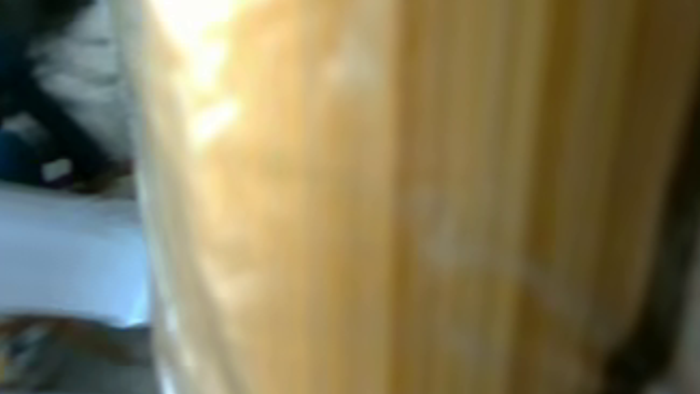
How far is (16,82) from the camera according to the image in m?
2.40

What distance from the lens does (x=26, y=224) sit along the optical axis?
0.39 metres

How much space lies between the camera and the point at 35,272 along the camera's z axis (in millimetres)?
397

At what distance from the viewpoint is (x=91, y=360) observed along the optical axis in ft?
7.88

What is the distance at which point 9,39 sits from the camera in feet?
8.20

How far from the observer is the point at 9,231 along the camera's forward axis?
0.39m

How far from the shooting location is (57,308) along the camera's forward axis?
0.41 m
